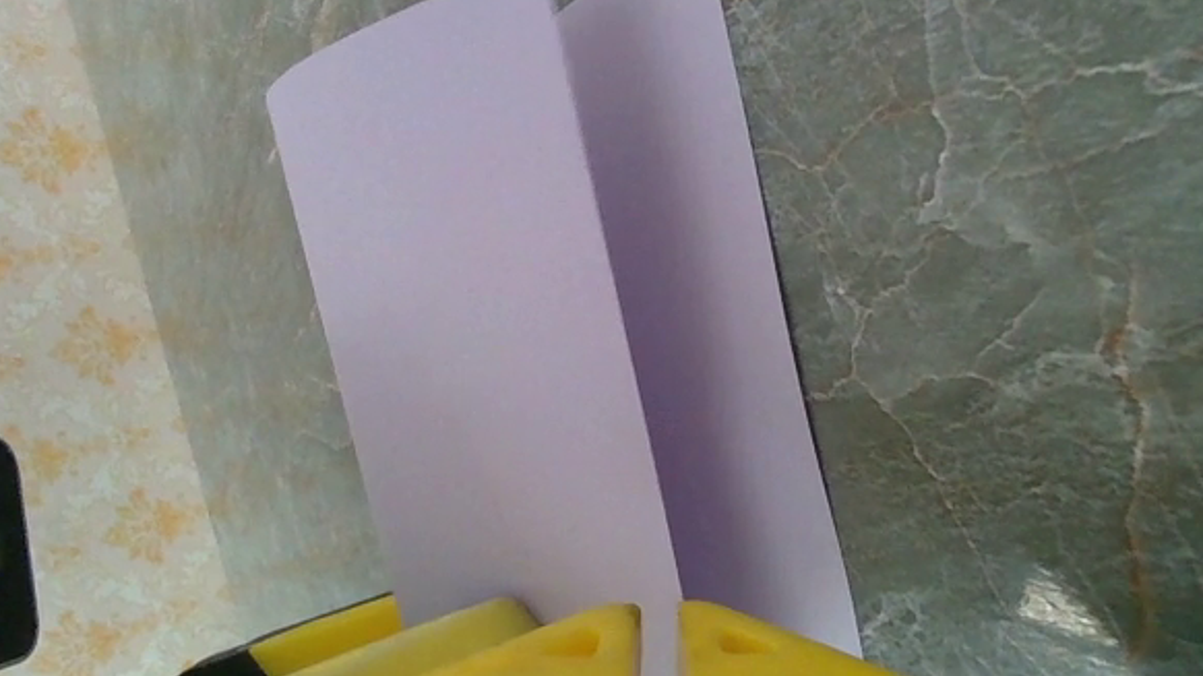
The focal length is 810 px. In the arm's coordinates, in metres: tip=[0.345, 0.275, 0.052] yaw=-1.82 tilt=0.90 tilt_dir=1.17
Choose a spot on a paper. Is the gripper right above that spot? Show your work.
Paper: pixel (757, 546)
Where the gripper would land: (838, 543)
Gap right in the image ~ -0.015 m
Gap up in the image ~ -0.008 m
Image right, in the arm's axes = (cos(yaw), sin(yaw)) = (cos(-1.82), sin(-1.82)) = (-0.247, -0.969)
Image up, in the arm's axes = (-sin(yaw), cos(yaw)) = (0.969, -0.247)
Move = gap right * image right + gap up * image up = -0.015 * (-0.247, -0.969) + (-0.008) * (0.969, -0.247) = (-0.004, 0.017) m
Goal = tip + move = (0.345, 0.275) + (-0.004, 0.017) = (0.341, 0.292) m
Distance to move = sqrt((-0.004)**2 + 0.017**2) = 0.017 m
Lined up (within 0.02 m)? 0.017 < 0.02, so yes
